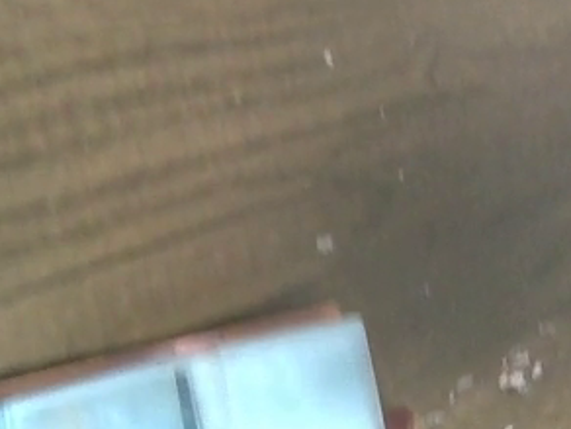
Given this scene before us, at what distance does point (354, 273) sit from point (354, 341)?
0.04 metres

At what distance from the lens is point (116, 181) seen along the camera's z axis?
0.23 meters

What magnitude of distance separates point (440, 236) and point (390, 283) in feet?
0.14

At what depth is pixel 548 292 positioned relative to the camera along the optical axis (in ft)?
1.30

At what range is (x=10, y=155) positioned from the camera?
208 millimetres

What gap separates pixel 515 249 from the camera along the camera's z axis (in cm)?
38.3

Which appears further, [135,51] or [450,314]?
[450,314]

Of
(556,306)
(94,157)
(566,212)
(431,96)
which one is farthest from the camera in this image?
(566,212)

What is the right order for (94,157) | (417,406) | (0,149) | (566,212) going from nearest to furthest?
(0,149)
(94,157)
(417,406)
(566,212)

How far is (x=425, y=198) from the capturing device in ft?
1.12

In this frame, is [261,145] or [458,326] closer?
[261,145]

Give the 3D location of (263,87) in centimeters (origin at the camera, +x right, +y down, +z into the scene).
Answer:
(-0.9, -4.7, 28.5)

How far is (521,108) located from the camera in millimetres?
418

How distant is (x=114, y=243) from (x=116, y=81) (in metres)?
0.05

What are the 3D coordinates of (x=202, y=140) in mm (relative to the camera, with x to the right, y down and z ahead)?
(-28, -25, 258)

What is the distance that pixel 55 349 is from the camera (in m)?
0.20

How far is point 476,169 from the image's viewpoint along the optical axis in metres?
0.37

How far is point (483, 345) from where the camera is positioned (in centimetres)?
34.6

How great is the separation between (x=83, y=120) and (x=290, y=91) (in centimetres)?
9.4

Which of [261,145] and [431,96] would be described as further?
[431,96]

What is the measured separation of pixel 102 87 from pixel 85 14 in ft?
0.08

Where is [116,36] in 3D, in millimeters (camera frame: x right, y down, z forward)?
(-54, -57, 243)

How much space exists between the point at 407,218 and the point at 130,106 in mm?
138
